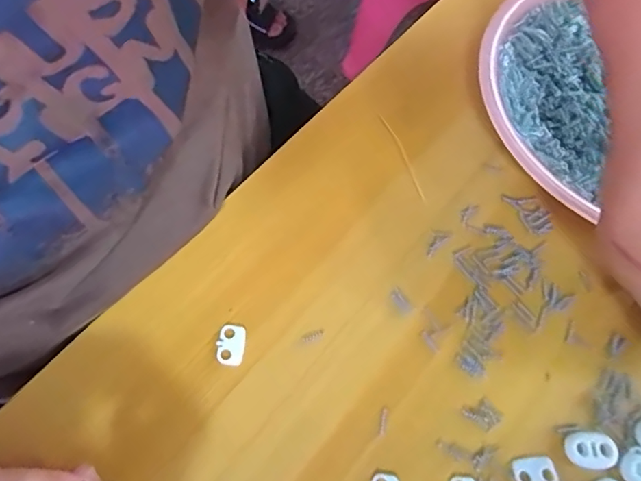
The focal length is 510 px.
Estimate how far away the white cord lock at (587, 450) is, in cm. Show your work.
Edge pixels: (564, 450), (618, 450)
True size ≈ 2.4 cm
Size in the image = 618 − 564 = 54 px
Depth = focal length × true size ÷ size in the image = 510 × 2.4 ÷ 54 = 22.7 cm
